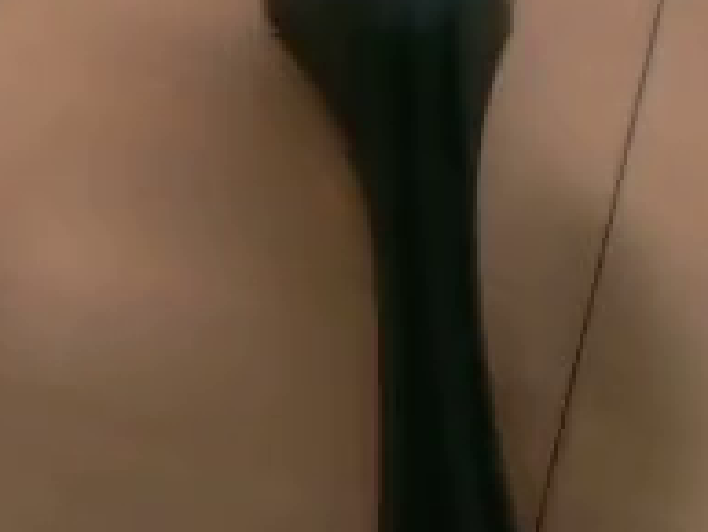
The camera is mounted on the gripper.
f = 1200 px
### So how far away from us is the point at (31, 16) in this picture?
224 mm

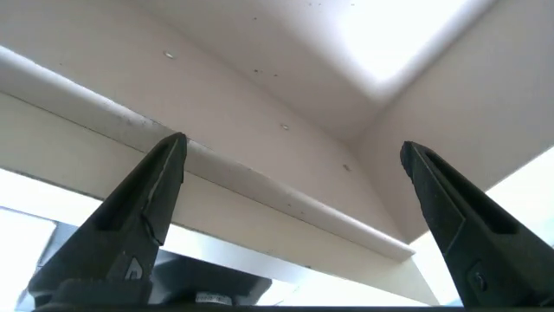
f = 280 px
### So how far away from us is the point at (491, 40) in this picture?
223 mm

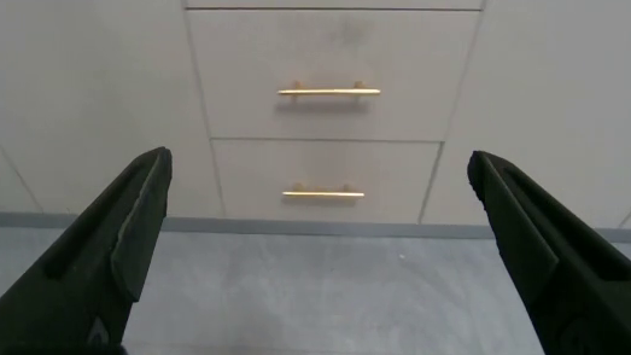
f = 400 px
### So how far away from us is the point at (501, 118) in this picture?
680 mm

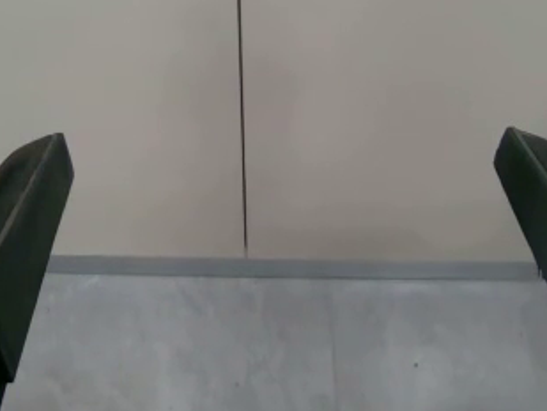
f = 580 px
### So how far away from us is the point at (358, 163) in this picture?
654 mm

